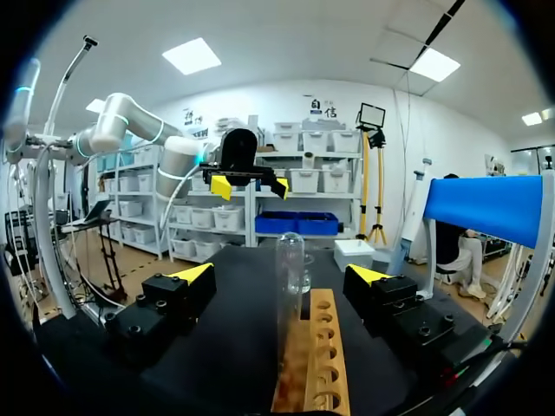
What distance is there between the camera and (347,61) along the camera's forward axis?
170.4 centimetres

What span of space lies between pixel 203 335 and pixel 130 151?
373.2 cm

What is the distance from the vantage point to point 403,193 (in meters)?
2.15

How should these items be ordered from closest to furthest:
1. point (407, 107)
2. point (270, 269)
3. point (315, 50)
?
point (270, 269) < point (315, 50) < point (407, 107)

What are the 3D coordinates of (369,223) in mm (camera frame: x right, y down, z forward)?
(1162, 272, 2189)

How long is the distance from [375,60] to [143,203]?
4.24 m

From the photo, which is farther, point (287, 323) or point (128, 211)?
point (128, 211)

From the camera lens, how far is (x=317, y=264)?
0.56 metres

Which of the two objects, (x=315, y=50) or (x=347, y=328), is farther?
(x=315, y=50)

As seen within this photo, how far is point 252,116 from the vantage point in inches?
71.83

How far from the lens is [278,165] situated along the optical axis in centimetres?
225.2

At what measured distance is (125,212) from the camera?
7.161ft

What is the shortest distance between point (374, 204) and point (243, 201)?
1678 millimetres

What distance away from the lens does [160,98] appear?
94.40 inches

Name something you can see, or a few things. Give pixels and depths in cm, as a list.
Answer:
- tube (289,286): 12.5 cm

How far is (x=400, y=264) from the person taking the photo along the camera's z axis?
0.846ft

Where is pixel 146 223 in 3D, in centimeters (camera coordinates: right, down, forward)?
(-198.2, 30.6, 214.5)

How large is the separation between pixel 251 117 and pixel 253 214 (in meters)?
1.05
